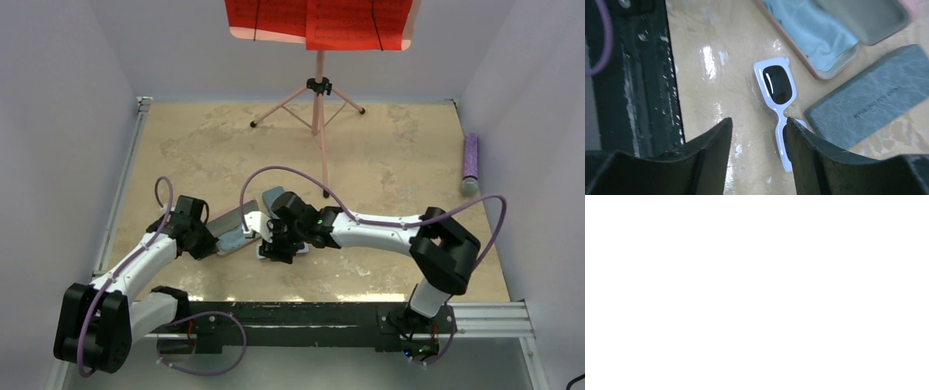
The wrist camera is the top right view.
How far is the closed grey case seen at [868, 102] in front of your fingers, counting only the gripper's forward direction in cm?
Answer:
5.9
How far would the fingers have to move in a straight line to touch the pink case seen at [807, 66] in cm?
Answer:
13.8
Where does the closed grey case seen at [868, 102] sit laterally compared with the fingertips in cm? Use signs: + is right.
Answer:
13.3
